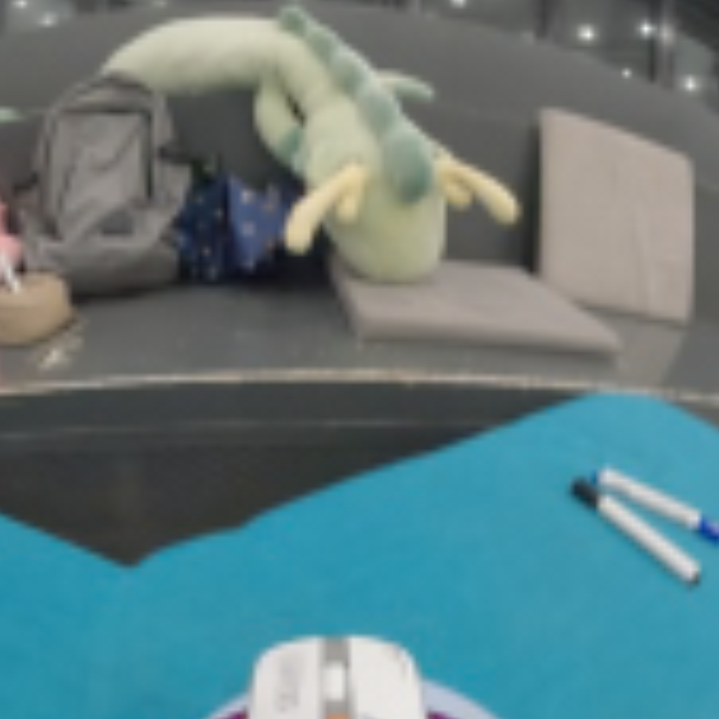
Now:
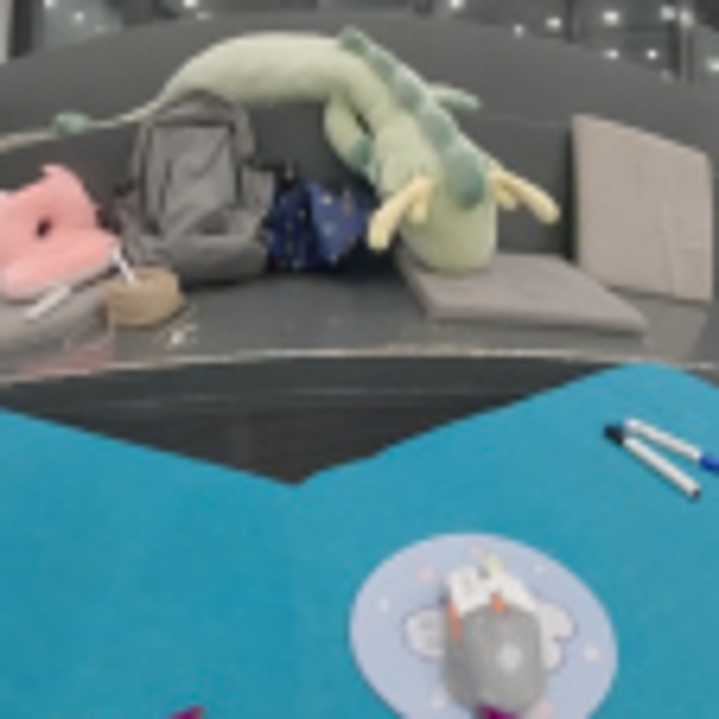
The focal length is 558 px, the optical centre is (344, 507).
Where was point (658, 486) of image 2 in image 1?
[644, 569]
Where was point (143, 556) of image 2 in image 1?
out of view
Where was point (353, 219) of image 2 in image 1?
[274, 218]
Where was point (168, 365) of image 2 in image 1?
[32, 391]
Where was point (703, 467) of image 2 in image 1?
[701, 537]
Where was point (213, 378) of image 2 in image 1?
[82, 408]
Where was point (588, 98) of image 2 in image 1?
[559, 96]
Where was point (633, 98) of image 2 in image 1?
[607, 101]
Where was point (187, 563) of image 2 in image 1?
out of view
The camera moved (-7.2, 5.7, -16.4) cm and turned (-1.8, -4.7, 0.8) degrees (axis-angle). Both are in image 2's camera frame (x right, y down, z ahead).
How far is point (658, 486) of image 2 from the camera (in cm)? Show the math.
Same point in image 1: (644, 569)
Lens distortion: too large to triangulate
Depth by eye ≈ 54.9 cm
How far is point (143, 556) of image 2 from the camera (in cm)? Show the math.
Same point in image 1: out of view, so can't triangulate
Depth by eye ≈ 45.7 cm
